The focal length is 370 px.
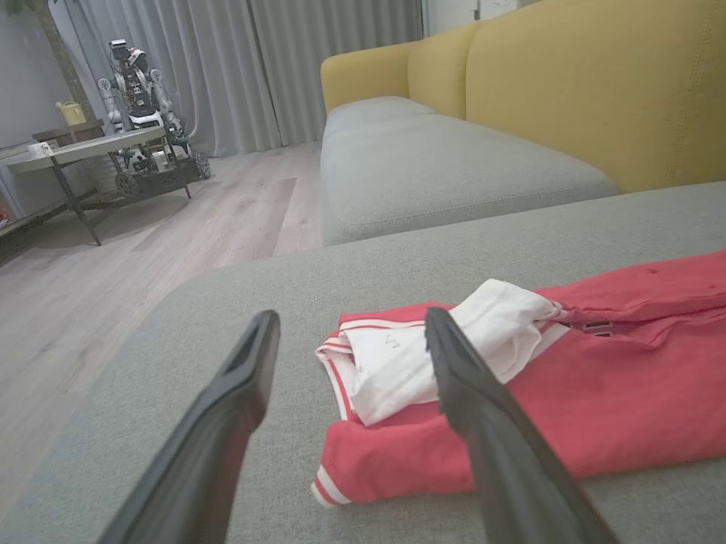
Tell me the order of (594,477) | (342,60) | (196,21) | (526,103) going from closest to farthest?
(594,477), (526,103), (342,60), (196,21)

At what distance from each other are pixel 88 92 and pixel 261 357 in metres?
3.603

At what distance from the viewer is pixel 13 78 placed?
216.9 centimetres

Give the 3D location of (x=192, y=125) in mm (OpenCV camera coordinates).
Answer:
(-1646, -1422, 3429)

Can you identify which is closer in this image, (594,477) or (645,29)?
(594,477)

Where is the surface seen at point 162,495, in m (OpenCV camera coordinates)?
(-0.031, 0.035, 0.056)

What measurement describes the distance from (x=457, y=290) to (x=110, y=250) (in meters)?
1.875

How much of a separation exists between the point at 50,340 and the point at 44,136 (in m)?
1.852

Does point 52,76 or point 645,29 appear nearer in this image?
point 645,29

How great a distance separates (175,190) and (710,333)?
8.712 feet

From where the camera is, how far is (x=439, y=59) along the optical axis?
1.698 metres

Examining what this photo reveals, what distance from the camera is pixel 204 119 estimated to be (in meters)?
3.411

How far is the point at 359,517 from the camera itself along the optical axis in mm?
205

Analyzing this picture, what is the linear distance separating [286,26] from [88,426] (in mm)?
3648

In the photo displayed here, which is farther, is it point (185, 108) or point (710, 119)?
point (185, 108)

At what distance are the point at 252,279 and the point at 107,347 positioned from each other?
83.2 cm

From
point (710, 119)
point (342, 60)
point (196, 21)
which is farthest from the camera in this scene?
point (196, 21)

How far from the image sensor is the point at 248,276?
0.470 m

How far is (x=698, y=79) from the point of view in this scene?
0.545m

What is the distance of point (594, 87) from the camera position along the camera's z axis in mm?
738

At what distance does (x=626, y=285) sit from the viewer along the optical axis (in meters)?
0.281

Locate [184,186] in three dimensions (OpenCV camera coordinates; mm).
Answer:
(-1173, -564, 2347)

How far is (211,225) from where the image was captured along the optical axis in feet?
5.852
